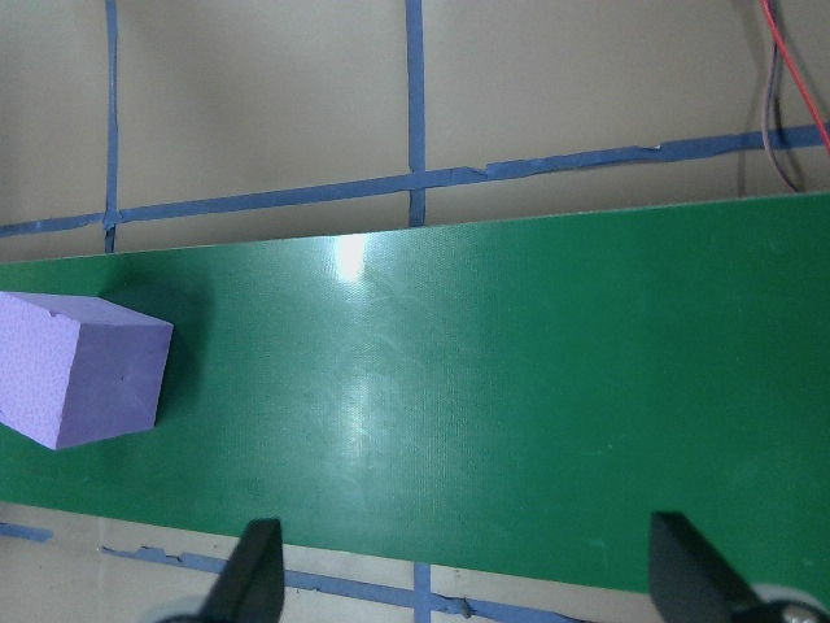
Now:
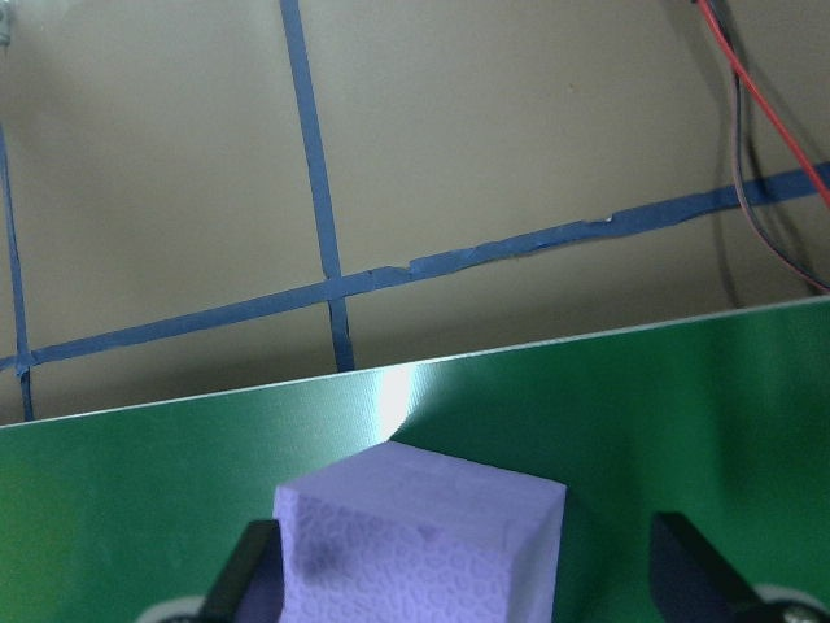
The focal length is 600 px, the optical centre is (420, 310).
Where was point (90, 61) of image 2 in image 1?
out of view
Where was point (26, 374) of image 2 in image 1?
[112, 229]
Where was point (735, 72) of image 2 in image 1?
[775, 43]
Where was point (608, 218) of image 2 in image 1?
[658, 146]
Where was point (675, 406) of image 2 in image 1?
[703, 263]
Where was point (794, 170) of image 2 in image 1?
[807, 125]
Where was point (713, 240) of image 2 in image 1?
[737, 172]
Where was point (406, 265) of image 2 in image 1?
[483, 167]
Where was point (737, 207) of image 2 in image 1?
[760, 147]
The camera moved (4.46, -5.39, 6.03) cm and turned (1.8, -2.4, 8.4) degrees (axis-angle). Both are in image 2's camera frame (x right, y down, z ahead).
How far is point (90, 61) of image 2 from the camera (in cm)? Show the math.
In image 1: out of view, so can't triangulate
Depth ≈ 37.0 cm
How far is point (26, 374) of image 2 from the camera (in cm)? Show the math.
In image 1: (112, 229)
Lens distortion: small
With the camera's turn undone = (112, 229) rotated by (-1.8, 2.4, -8.4) degrees = (137, 292)
Parallax in x = 137 - 26 = 111 px
Pixels from centre = 137 - 420 = -283 px
Depth = (focal length × move right - pixels from centre × move ahead) / parallax = (600 × 4.46 - (-283) × 6.03) / 111 = (2676 - (-1706.49)) / 111 = 4382.49 / 111 = 39.5 cm
